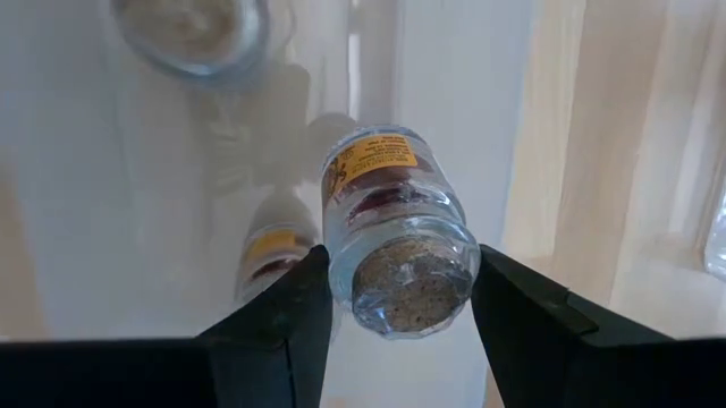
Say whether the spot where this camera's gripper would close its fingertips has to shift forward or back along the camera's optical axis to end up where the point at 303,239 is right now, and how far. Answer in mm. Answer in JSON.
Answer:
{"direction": "forward", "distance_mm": 51}

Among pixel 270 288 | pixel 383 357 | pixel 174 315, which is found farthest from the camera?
pixel 383 357

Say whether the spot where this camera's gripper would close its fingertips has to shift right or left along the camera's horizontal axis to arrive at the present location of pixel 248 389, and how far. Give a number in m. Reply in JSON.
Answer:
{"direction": "left", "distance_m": 0.025}

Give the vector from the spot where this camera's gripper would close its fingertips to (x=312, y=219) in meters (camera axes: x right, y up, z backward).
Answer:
(-0.035, 0.011, -0.069)

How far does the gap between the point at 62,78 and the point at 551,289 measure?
18.2cm

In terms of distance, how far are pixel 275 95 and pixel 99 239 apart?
0.100m

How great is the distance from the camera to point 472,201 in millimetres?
194

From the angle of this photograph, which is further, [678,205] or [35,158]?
[678,205]

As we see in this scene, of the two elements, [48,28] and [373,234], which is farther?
[48,28]

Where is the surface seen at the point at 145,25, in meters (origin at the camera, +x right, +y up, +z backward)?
(-0.055, 0.045, -0.092)

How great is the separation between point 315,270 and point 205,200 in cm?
10.0

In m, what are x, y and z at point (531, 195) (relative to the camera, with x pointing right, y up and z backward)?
(0.091, 0.005, -0.200)

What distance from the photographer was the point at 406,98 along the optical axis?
0.172 m

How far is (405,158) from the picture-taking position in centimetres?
10.3

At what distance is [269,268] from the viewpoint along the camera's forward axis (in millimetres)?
142

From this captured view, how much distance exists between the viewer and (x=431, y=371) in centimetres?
21.9

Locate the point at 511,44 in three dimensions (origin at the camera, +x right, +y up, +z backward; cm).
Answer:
(7.0, 7.6, -17.5)

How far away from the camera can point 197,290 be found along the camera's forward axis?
177 millimetres

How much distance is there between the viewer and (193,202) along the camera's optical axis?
6.49 inches

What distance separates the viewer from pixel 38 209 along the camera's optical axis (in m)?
0.153

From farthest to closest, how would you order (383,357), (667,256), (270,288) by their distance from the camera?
(667,256)
(383,357)
(270,288)

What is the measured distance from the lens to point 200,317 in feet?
0.592

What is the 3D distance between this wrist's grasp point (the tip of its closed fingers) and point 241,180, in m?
0.092

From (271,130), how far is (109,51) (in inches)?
2.68

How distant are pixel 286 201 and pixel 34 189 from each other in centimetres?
10.2

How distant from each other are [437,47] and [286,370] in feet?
0.503
